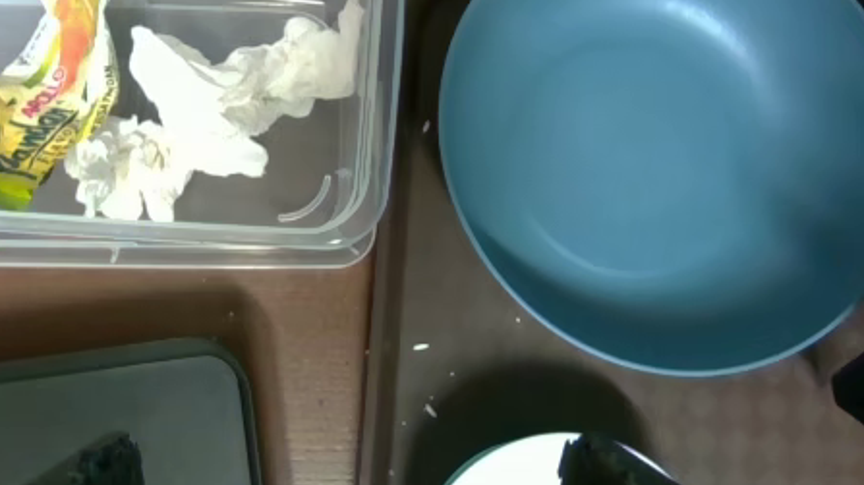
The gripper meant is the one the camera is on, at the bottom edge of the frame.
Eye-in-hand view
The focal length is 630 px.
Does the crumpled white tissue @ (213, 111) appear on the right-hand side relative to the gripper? Nope.
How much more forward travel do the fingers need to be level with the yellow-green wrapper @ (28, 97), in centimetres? About 18.8 centimetres.
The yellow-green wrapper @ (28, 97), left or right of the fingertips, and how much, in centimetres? Left by 13.4 centimetres.
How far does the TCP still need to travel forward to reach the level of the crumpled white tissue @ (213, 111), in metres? About 0.184 metres.
